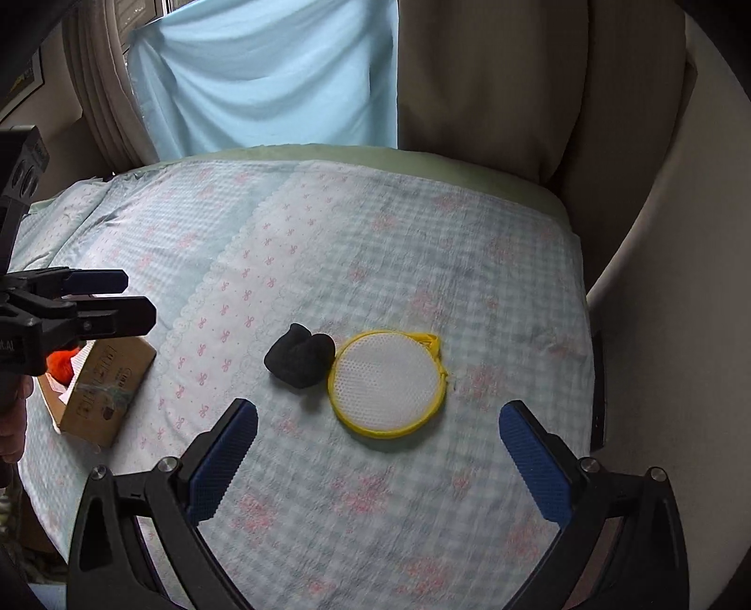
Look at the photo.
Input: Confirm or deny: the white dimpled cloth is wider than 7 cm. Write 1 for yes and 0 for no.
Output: 1
